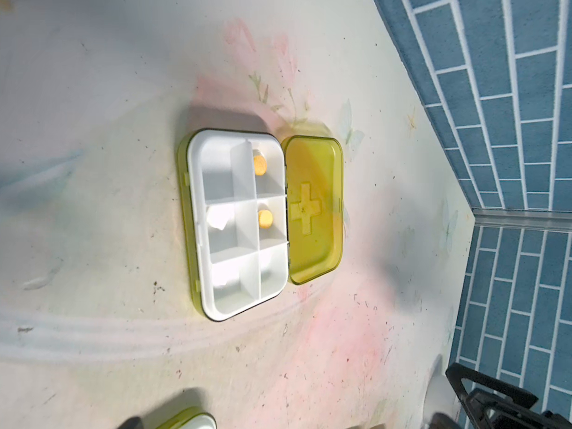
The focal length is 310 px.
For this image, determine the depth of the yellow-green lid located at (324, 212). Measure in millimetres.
Its depth is about 262 mm.
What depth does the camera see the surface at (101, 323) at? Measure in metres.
I'd say 0.138 m.
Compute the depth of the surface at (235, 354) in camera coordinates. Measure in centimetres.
About 19.9 cm from the camera.
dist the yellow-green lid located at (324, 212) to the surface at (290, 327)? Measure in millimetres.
approx 93 mm
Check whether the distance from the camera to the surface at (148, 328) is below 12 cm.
nope
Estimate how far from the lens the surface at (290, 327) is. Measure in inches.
Estimated at 9.4 in.
